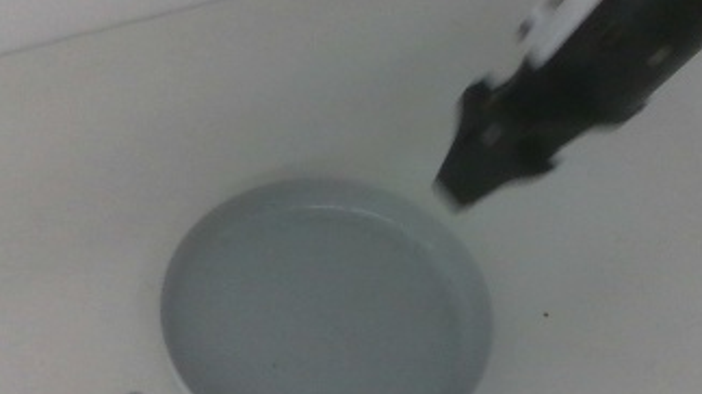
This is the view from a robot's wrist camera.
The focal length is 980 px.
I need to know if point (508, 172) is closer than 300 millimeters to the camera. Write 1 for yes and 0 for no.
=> 0
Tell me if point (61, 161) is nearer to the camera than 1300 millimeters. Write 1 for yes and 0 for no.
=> 1
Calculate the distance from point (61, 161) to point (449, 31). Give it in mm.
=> 321
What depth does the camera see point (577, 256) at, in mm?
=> 642
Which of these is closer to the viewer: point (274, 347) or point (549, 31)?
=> point (549, 31)
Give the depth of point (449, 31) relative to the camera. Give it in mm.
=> 790
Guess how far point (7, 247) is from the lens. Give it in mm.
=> 595
